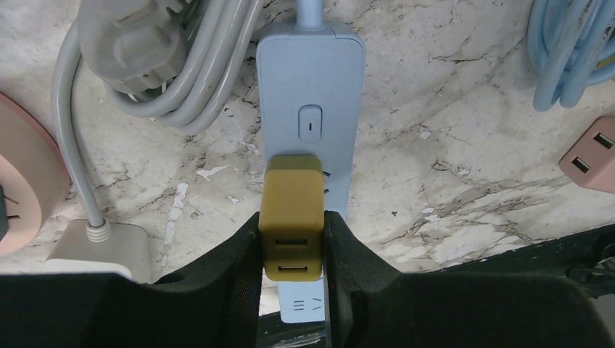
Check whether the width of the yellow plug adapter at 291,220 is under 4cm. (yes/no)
yes

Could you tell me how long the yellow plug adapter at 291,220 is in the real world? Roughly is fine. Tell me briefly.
Roughly 6cm at its longest.

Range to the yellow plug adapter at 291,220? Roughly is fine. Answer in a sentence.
Its depth is about 12cm.

